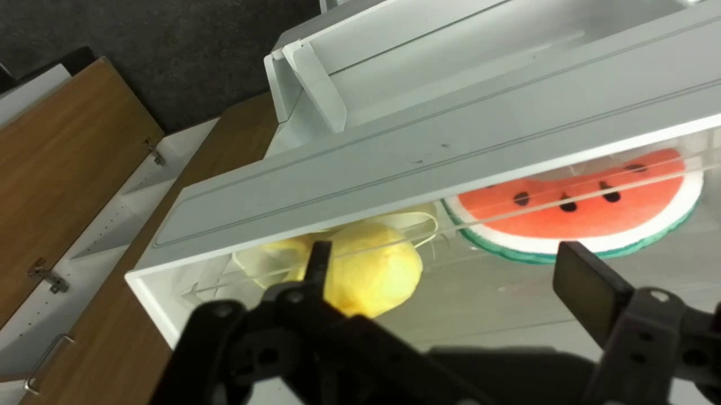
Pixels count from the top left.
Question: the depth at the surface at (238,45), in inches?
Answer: 58.4in, roughly.

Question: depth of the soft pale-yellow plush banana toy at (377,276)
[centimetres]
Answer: I'd say 22.3cm.

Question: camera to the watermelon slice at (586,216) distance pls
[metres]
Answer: I'd estimate 0.217m.

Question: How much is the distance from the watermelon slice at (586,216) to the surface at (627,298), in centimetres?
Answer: ~10.7cm

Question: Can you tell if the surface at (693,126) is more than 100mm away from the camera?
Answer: Yes

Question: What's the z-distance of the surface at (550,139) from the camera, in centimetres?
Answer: Roughly 18.3cm from the viewpoint.

